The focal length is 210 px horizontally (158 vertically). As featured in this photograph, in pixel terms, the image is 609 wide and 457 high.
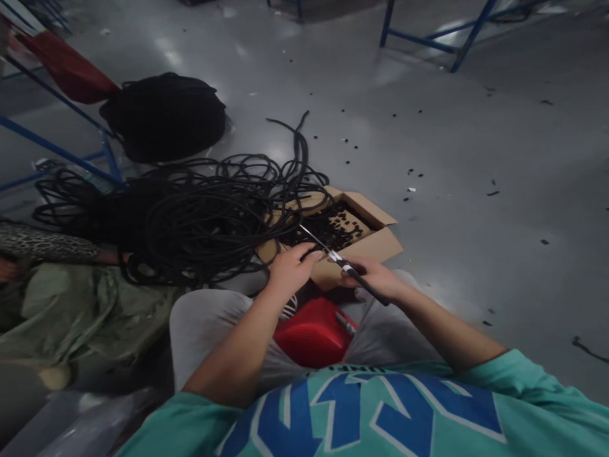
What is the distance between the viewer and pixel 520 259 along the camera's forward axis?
0.935 metres

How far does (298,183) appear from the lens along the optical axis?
1.168 metres

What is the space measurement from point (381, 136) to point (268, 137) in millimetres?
765

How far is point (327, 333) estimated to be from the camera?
0.434m

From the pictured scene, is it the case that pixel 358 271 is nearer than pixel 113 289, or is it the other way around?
pixel 358 271

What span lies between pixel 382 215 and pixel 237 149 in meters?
1.149

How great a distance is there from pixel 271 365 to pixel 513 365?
323 millimetres

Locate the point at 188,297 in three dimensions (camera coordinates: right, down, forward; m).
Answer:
(-0.240, 0.189, 0.431)

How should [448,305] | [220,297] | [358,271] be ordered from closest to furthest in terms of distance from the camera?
[358,271], [220,297], [448,305]

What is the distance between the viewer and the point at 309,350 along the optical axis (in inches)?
15.61

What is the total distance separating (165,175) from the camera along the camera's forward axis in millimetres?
1382

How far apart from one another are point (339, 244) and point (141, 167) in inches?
62.31

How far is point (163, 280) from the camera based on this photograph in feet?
3.300

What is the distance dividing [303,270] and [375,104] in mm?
1767

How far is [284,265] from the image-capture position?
0.943ft

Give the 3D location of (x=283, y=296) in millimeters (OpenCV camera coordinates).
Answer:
(-28, 122, 276)

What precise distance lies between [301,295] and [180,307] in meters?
0.447

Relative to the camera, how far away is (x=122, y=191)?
1.041 m

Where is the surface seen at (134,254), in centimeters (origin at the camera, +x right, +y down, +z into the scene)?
(-87.9, 17.8, 108.9)

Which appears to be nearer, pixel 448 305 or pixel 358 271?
pixel 358 271

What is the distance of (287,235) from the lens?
1.021 meters

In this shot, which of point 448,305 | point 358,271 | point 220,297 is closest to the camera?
point 358,271
